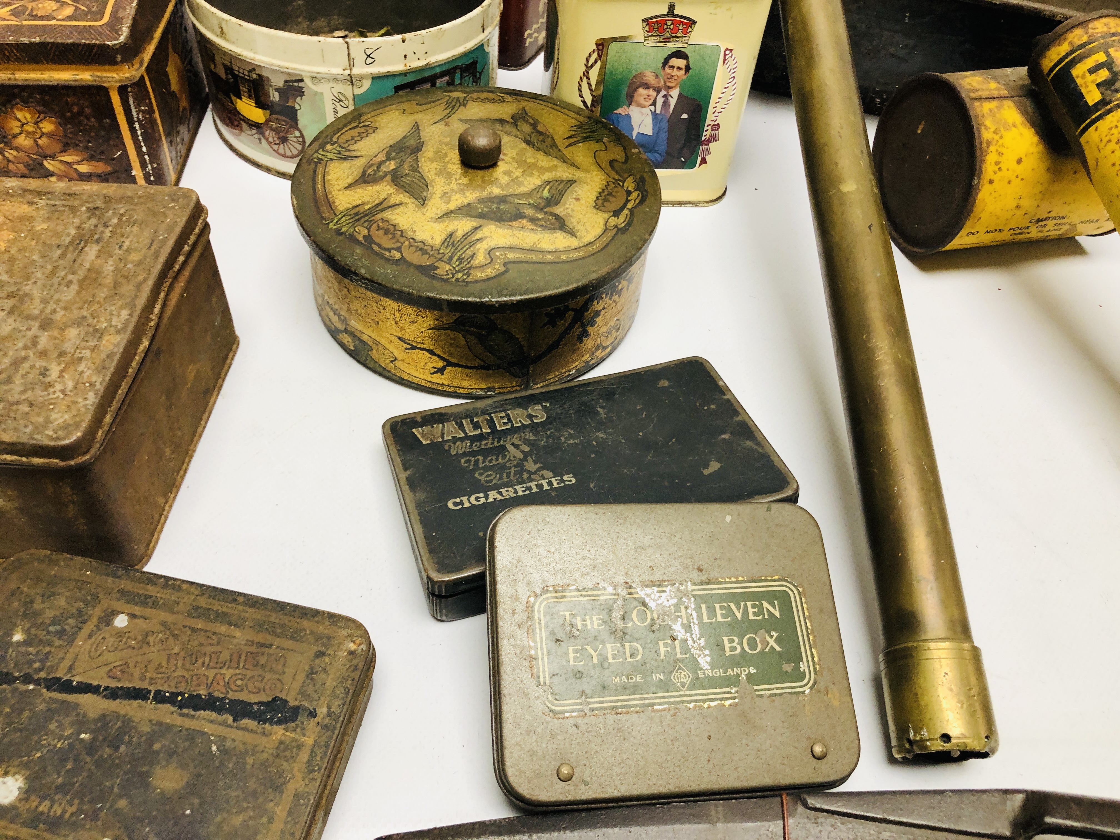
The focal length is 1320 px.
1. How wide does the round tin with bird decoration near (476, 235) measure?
15.0cm
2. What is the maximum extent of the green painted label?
10.0cm
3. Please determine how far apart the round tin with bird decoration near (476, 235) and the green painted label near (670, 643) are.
19.1cm
